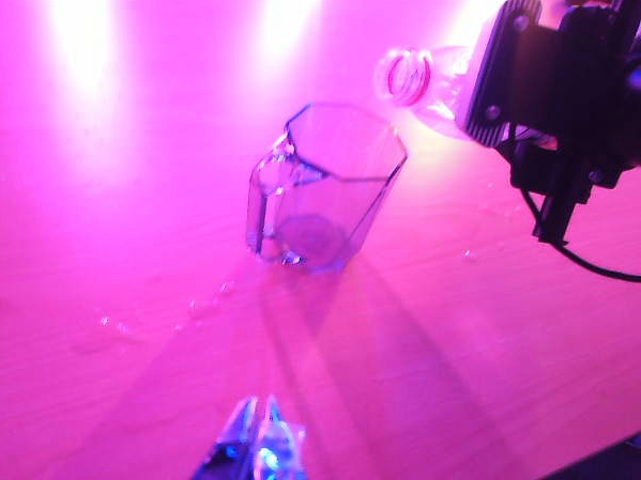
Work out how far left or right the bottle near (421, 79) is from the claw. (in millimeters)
Right 77 millimeters

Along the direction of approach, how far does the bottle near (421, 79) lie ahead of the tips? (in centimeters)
Around 24.5 centimeters

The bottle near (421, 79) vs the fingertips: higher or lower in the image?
Higher

